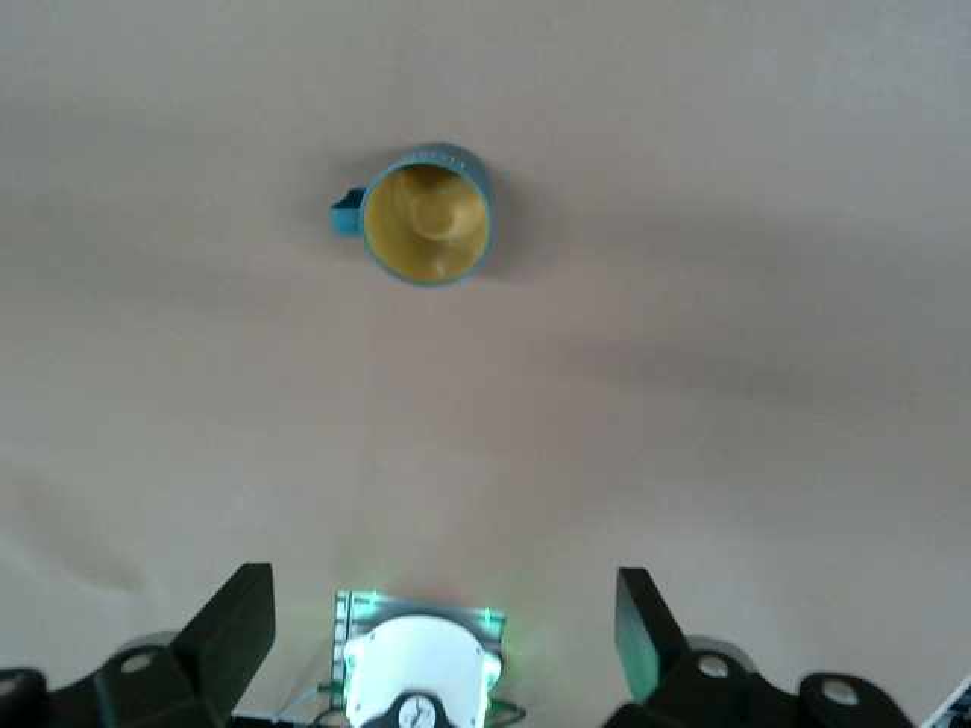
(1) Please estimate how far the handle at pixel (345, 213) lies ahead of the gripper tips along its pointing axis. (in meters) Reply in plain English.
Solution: Counting only the direction the gripper points, the handle at pixel (345, 213) is ahead of the jaw tips by 0.230m.
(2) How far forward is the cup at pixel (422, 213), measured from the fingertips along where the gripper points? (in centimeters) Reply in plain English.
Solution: In the pointing direction, the distance still to close between the jaws and the cup at pixel (422, 213) is 31.1cm.
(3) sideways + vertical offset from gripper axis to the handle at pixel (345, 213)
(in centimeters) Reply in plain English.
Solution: Aligning the claw with the handle at pixel (345, 213) in the gripper's frame takes 8.0cm left and 13.3cm up.
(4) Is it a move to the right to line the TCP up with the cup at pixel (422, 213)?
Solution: No
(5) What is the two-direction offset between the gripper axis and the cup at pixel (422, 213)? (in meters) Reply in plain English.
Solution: The alignment correction needed for the cup at pixel (422, 213) in gripper coordinates is 0.038m left and 0.144m up.
